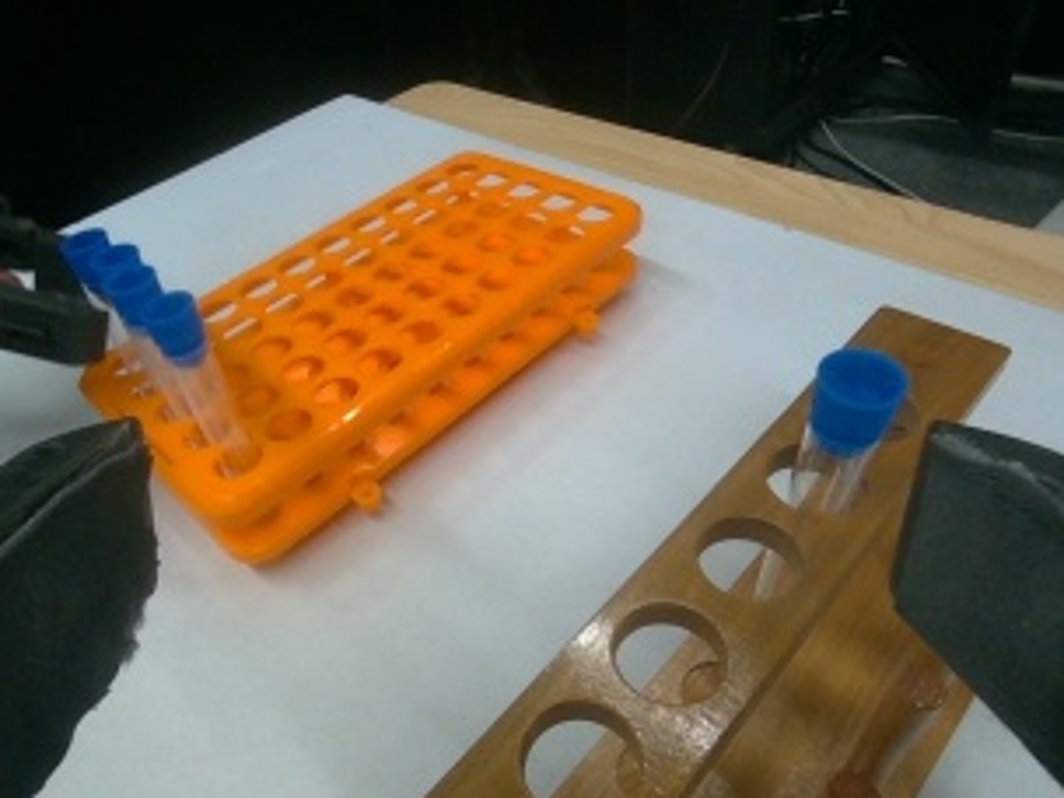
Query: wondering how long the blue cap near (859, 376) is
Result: 2.1 cm.
